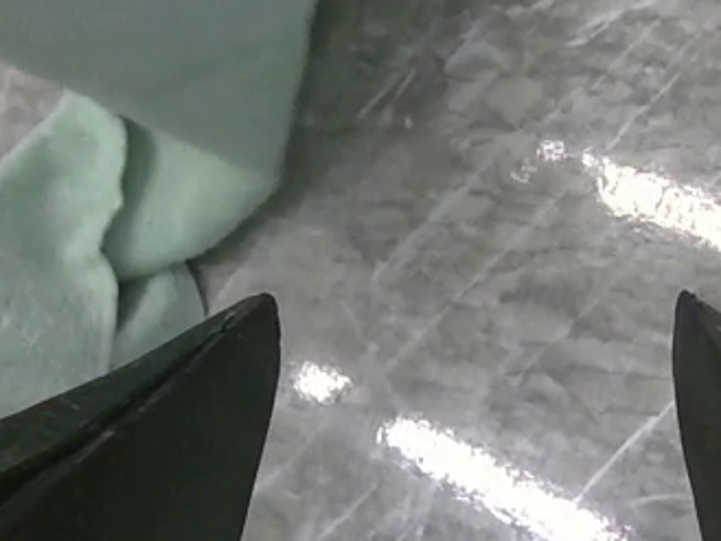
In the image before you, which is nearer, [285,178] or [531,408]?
[531,408]

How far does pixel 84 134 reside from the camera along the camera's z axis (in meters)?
0.374

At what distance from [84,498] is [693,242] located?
0.714 ft

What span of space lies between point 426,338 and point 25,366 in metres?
0.144

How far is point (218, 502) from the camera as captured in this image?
0.125m

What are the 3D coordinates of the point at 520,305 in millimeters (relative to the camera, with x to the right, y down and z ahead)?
(54, 12, 288)

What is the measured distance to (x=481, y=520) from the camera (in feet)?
0.939

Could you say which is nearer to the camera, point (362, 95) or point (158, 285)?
point (362, 95)

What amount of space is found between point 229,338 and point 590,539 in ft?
0.591

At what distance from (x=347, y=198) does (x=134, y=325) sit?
9.6 centimetres

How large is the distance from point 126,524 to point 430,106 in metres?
0.243

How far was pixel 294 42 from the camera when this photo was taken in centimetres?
30.6

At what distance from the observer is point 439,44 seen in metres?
0.320

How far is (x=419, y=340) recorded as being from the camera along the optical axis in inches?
12.11

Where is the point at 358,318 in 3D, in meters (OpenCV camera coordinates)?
(0.000, 0.017, 0.322)

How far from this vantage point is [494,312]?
0.962ft

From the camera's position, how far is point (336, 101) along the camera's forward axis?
342mm

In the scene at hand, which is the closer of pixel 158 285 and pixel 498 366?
pixel 498 366

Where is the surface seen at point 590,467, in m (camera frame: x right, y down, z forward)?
(0.073, 0.062, 0.269)

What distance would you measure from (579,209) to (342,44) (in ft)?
0.403

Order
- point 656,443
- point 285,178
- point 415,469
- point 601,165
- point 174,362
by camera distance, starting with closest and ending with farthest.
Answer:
1. point 174,362
2. point 656,443
3. point 601,165
4. point 415,469
5. point 285,178

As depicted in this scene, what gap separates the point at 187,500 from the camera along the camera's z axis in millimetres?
114

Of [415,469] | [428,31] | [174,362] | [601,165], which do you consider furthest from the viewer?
[428,31]
